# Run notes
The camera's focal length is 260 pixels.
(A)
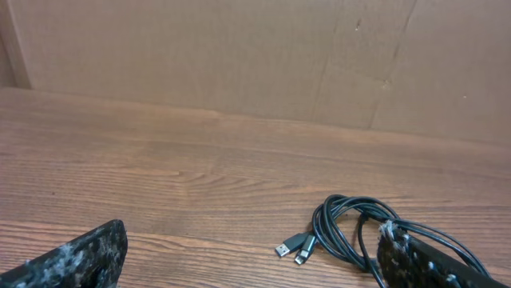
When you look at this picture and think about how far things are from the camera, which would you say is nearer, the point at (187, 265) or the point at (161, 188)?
the point at (187, 265)
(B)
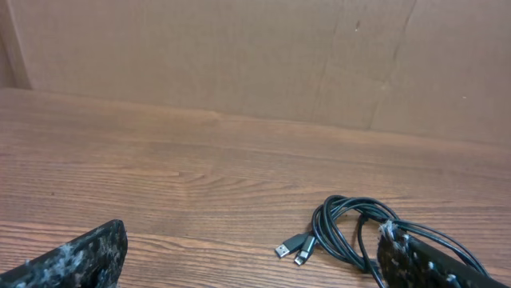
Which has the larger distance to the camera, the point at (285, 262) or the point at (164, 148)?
the point at (164, 148)
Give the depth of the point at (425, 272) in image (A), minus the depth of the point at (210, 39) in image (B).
-476 mm
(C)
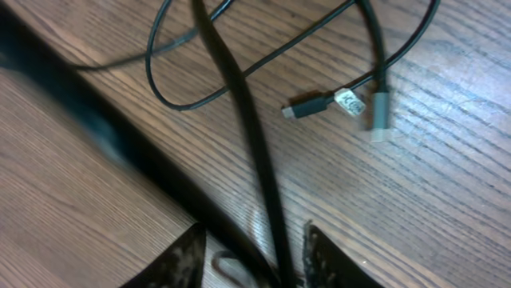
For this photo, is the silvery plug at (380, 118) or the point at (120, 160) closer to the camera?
the silvery plug at (380, 118)
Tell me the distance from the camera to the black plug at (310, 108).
169 mm
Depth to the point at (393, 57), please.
152 mm
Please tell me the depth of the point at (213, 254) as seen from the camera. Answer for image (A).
280 mm
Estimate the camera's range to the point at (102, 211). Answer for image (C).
261 mm
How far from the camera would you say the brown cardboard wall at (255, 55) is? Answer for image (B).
561 mm
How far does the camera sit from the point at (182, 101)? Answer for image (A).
609 mm
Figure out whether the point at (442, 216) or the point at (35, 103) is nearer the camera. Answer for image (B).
the point at (442, 216)
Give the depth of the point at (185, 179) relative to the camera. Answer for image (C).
219 mm
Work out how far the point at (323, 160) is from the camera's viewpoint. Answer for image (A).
479 mm
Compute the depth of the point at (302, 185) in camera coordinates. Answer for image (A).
408 mm
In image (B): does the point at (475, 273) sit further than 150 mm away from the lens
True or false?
false
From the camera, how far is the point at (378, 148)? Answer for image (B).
552 mm
